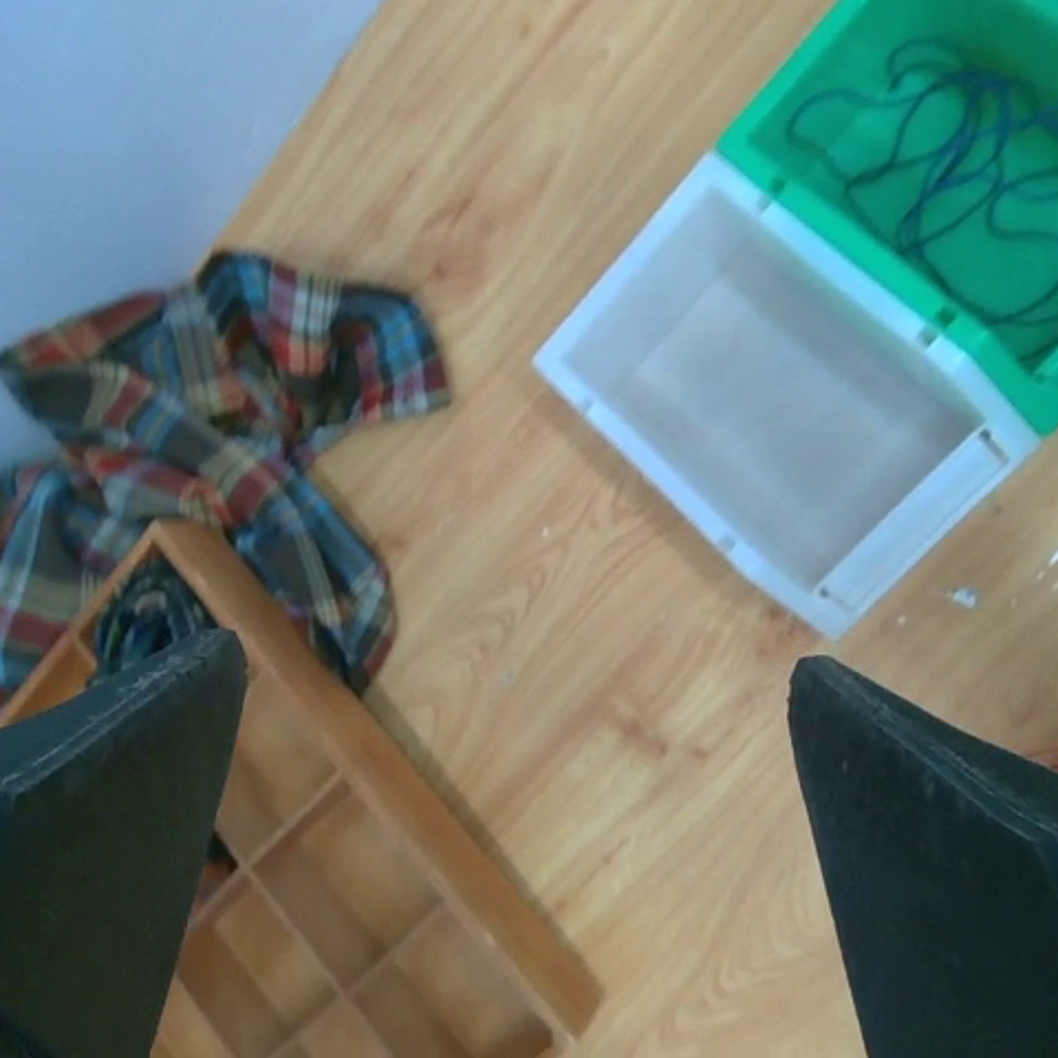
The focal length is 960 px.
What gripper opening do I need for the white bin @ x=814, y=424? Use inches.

4.7 in

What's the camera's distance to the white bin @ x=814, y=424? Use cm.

45.8 cm

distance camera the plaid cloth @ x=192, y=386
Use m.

0.589 m

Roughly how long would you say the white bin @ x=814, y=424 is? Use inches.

7.2 in

